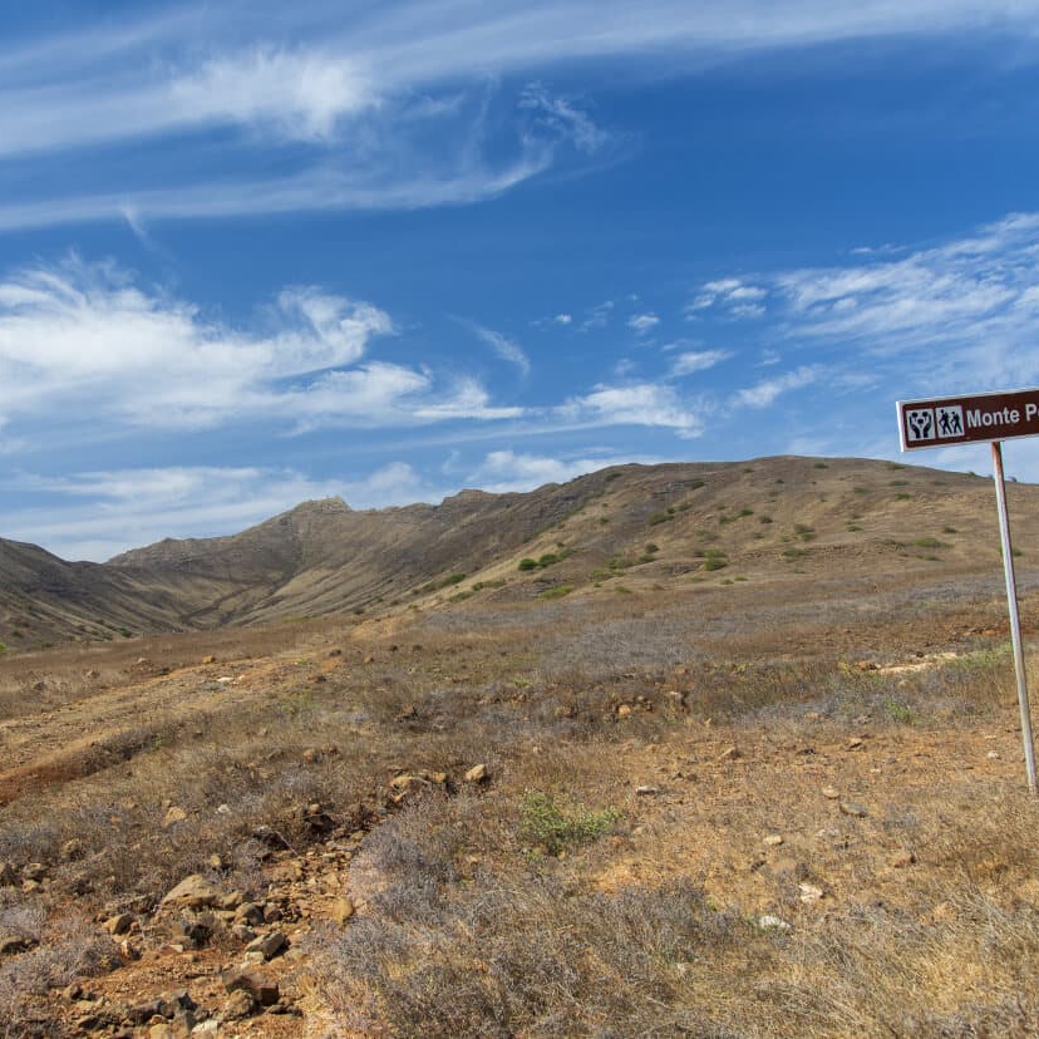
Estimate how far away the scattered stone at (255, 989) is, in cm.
419.9
